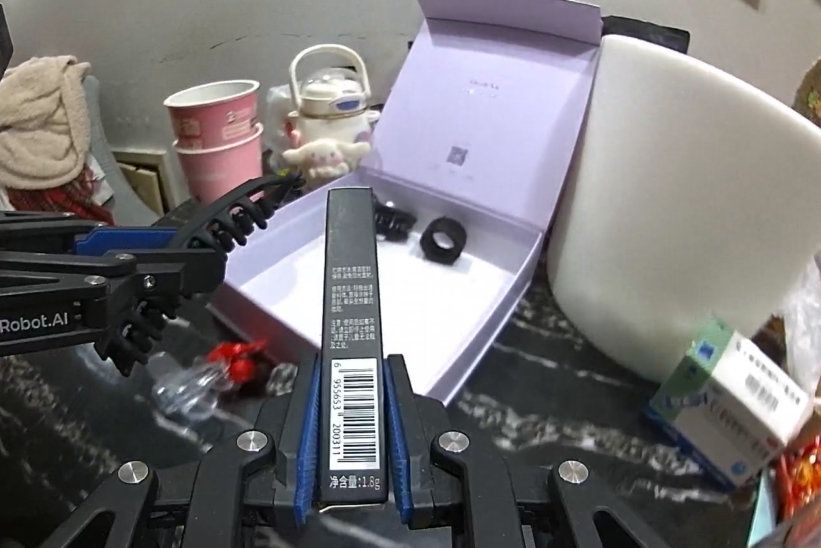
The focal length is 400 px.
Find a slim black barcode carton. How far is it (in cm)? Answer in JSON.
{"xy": [351, 463], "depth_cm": 9.1}
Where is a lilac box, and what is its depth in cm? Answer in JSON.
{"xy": [479, 125], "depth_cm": 37.7}
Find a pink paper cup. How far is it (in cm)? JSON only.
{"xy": [216, 113], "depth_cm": 29.4}
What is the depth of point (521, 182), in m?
0.348
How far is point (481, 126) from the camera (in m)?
0.376
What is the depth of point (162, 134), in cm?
93.9
